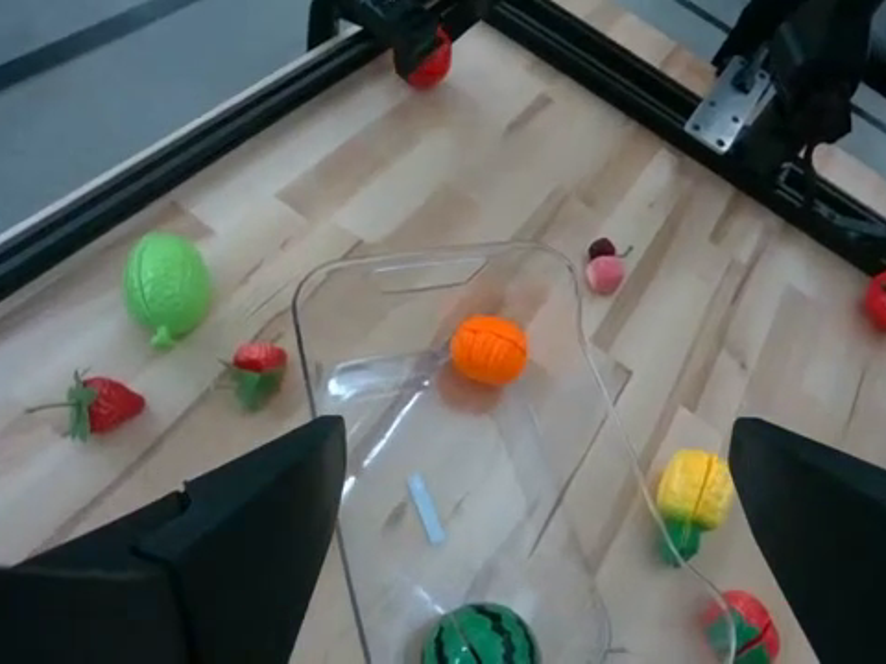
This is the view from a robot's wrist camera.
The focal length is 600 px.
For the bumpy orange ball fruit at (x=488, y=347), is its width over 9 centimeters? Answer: no
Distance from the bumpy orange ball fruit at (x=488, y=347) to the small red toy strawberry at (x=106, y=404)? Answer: roughly 22.4 centimeters
